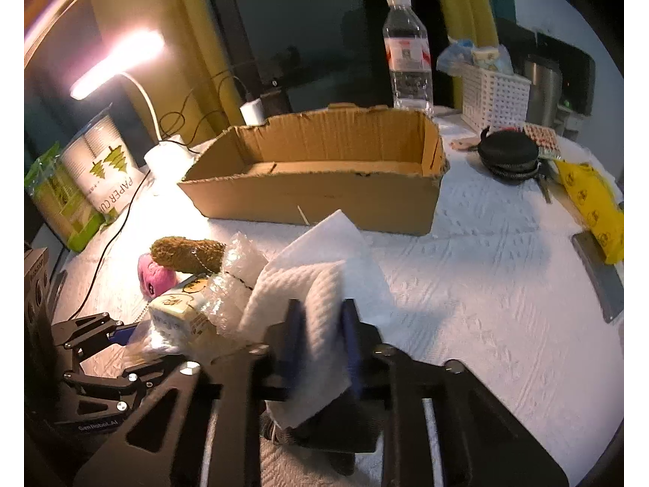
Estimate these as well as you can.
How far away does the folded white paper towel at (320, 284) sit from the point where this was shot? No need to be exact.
About 12 cm.
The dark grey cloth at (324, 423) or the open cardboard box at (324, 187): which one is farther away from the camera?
The open cardboard box is further away.
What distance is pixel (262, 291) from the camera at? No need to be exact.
It's about 12 cm away.
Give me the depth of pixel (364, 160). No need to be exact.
Pixel (364, 160) sits about 26 cm away.
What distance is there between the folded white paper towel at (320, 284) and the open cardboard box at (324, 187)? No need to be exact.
8 cm or so.
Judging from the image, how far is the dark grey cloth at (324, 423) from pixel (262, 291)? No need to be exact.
Around 8 cm, point to point.
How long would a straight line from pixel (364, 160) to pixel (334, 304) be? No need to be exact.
They're about 21 cm apart.
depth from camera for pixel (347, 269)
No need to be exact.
Pixel (347, 269) sits about 13 cm away.
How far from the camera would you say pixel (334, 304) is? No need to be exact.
Roughly 11 cm from the viewpoint.
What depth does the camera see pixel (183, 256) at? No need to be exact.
Roughly 17 cm.
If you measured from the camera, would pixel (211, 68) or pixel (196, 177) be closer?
Pixel (196, 177), I think.
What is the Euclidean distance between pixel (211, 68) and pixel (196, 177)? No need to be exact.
Roughly 40 cm in a straight line.
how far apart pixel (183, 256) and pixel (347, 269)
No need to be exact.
They're about 14 cm apart.
